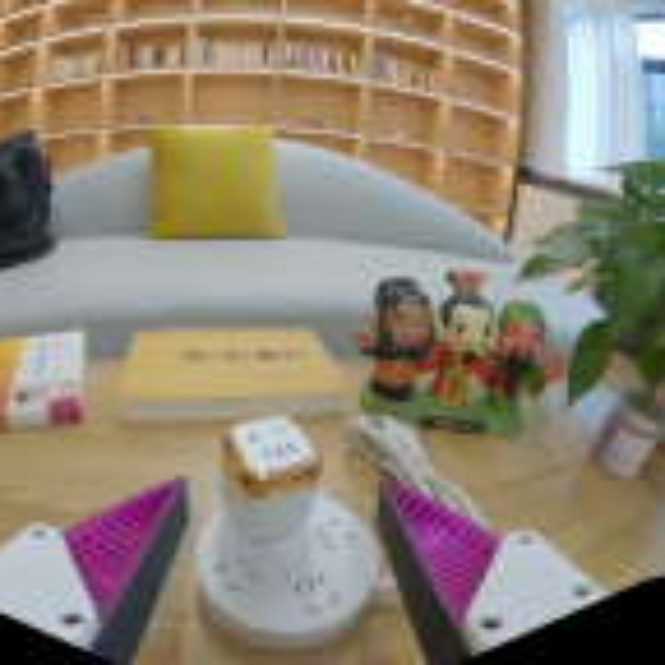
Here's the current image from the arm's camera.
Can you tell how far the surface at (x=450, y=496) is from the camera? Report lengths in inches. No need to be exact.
10 inches.
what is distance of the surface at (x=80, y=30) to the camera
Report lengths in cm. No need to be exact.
163 centimeters from the camera.
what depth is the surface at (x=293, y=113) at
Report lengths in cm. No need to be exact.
Looks like 234 centimeters.
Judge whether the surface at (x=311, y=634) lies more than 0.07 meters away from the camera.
yes
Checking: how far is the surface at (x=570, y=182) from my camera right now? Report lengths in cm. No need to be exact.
Estimated at 217 centimeters.
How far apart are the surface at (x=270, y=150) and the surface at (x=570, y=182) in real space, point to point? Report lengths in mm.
My estimate is 2081 millimeters.
